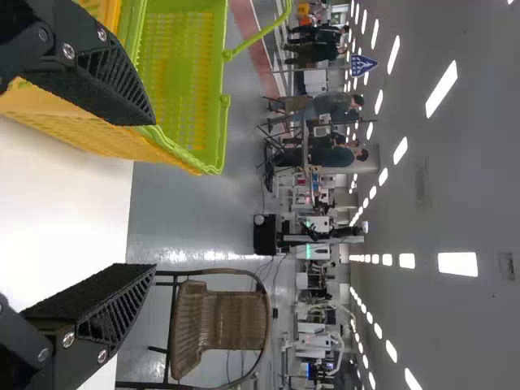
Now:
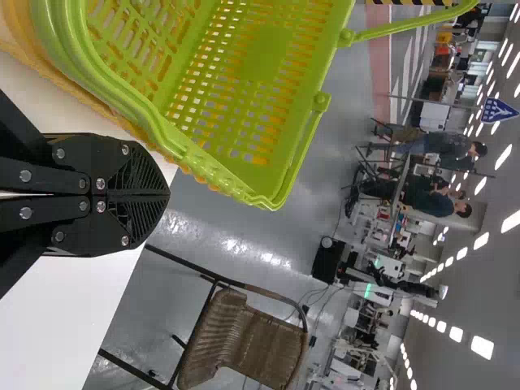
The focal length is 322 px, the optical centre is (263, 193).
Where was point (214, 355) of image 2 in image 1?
[195, 343]
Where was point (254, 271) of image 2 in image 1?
[203, 265]
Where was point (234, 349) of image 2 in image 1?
[210, 332]
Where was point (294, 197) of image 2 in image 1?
[217, 187]
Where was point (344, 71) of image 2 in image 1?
hidden
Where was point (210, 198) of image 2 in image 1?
[142, 210]
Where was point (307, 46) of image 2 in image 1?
[204, 66]
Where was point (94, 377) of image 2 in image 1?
out of view
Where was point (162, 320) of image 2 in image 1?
[134, 336]
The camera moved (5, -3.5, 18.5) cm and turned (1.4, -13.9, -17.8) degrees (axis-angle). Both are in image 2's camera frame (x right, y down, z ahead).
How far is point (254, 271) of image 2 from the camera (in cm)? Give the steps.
In image 1: (203, 265)
Lens distortion: small
Corrected for the turn = (203, 265) rotated by (-1.4, 13.9, 17.8) degrees = (261, 262)
Disparity in y = 262 - 271 = -9 px, too small to triangulate
Depth by eye ≈ 265.3 cm
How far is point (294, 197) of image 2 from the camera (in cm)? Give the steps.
In image 1: (217, 187)
Lens distortion: small
Corrected for the turn = (217, 187) rotated by (-1.4, 13.9, 17.8) degrees = (297, 193)
Disparity in y = 193 - 197 = -4 px, too small to triangulate
Depth by eye ≈ 301.4 cm
